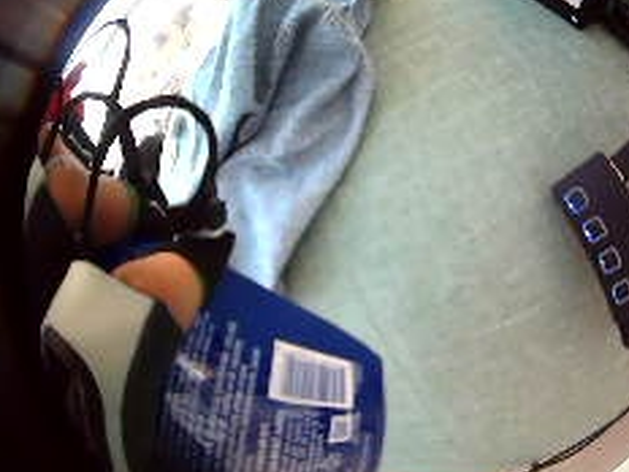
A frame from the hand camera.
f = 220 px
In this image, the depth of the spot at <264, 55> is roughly 4.4in.
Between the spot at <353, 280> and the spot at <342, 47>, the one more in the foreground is the spot at <342, 47>.
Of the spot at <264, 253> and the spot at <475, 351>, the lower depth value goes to the spot at <475, 351>.
